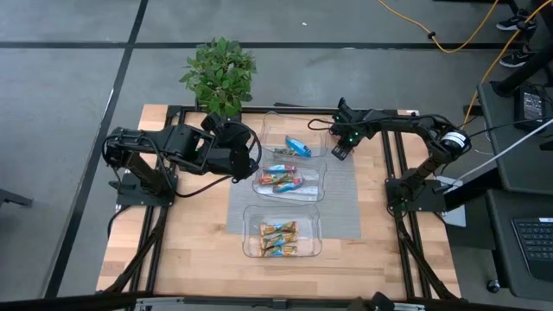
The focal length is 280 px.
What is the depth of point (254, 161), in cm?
66.8
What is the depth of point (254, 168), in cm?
66.1
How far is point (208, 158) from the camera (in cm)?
55.6
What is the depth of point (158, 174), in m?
0.91
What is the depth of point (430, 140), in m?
0.71
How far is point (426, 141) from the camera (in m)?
0.72
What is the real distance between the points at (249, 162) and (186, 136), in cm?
17.7
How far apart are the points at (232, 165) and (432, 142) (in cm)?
51.3
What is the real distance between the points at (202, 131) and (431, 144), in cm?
57.0
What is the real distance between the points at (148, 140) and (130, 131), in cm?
6.8
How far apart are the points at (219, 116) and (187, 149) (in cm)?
17.0
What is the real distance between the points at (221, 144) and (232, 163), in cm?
10.5
